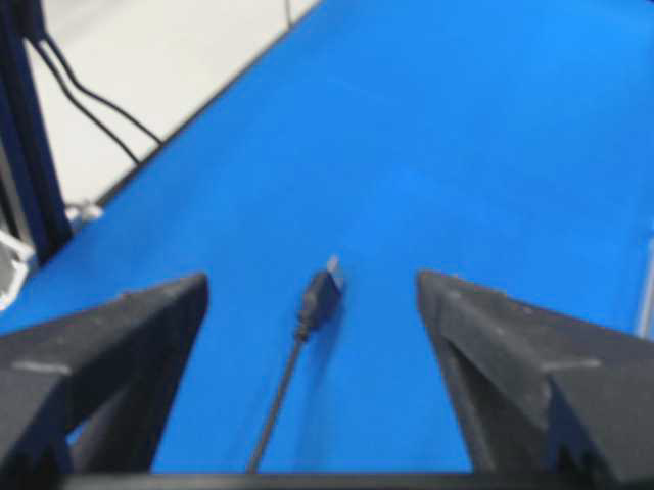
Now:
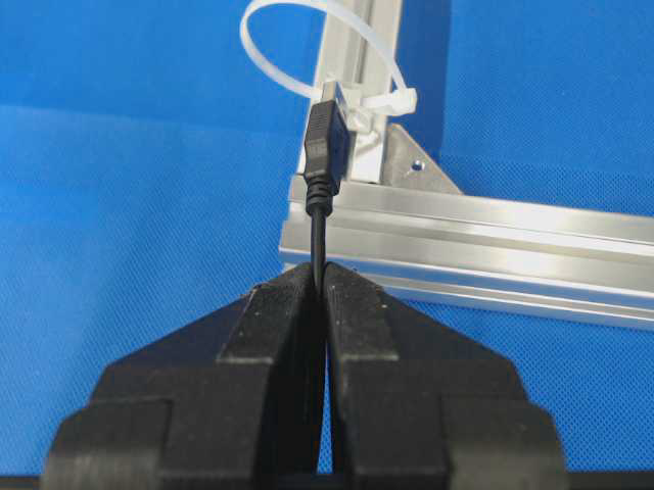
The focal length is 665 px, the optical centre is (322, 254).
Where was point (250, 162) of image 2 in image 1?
out of view
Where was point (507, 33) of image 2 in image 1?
out of view
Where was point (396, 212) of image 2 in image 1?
out of view
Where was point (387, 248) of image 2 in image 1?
out of view
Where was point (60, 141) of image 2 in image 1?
out of view
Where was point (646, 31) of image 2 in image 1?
out of view
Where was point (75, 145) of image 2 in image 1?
out of view
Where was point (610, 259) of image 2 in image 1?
out of view
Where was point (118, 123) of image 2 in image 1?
out of view
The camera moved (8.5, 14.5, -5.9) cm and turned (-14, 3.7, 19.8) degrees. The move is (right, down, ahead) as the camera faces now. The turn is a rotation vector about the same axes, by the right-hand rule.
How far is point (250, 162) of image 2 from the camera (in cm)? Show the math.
Match in image 1: out of view, so can't triangulate
Depth: about 26.1 cm
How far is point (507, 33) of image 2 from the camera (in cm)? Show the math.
Match in image 1: out of view, so can't triangulate
Depth: about 29.1 cm
